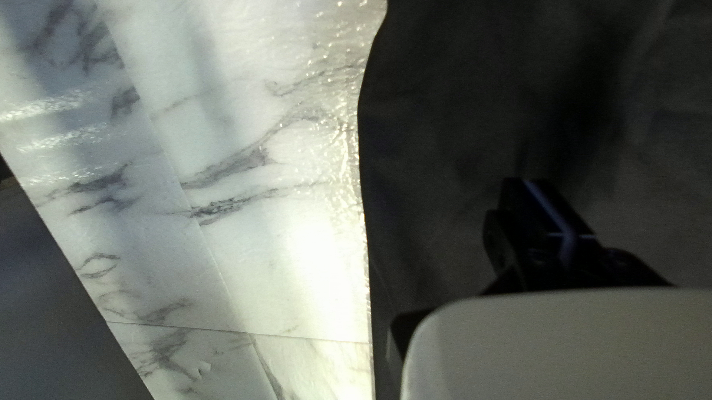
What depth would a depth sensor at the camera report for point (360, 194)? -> 20.5cm
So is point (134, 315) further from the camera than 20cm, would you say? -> yes
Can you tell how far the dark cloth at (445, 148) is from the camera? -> 17.8cm
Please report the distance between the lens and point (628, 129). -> 15.0cm
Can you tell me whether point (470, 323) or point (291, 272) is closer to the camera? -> point (470, 323)
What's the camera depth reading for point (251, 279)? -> 26.3cm
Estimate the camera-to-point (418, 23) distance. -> 15.8cm
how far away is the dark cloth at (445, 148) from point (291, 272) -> 12.3cm
